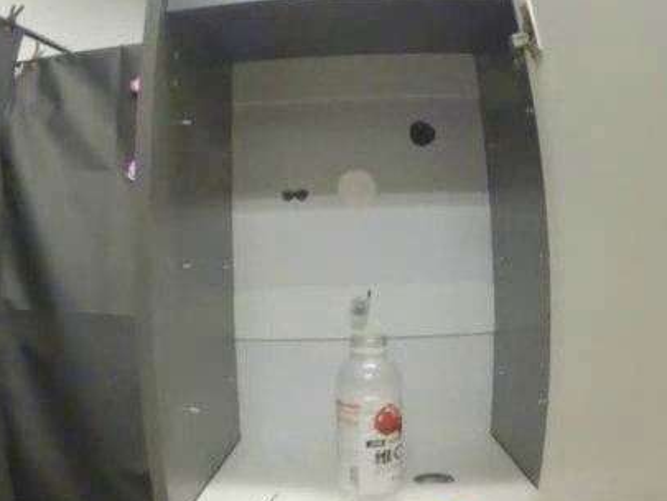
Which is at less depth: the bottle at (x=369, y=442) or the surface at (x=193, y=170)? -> the bottle at (x=369, y=442)
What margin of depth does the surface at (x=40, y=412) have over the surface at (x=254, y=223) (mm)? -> around 316 mm
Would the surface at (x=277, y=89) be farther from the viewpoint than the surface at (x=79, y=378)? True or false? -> false
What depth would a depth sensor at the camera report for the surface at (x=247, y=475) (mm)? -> around 315 mm
